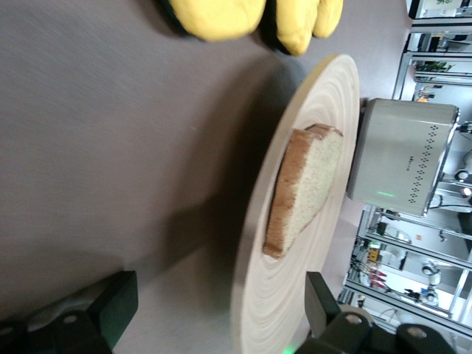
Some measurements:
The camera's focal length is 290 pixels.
Along the gripper's pointing direction, how far is the fingertip plane from the bread at <305, 177>? No need to be exact.
Answer:
23mm.
Work out how much the end effector should move sideways and vertically to point at the plate at <268, 309>.
(A) 37mm to the left / 61mm up (B) 37mm to the right / 61mm down (C) 37mm to the left / 61mm down (D) 37mm to the right / 61mm up
Answer:
(B) 37mm to the right / 61mm down
if the hand moves 200mm straight ahead, does it still fall short of the plate at <268, 309>
(A) No (B) Yes
Answer:
(A) No
side-to-side offset of the bread at <305, 177> from fingertips
(A) 53mm to the right (B) 53mm to the left
Answer:
(A) 53mm to the right
In the gripper's own frame, what's the up/down move from the current aim to the bread at <305, 177>?
(A) 62mm down (B) 62mm up
Answer:
(B) 62mm up
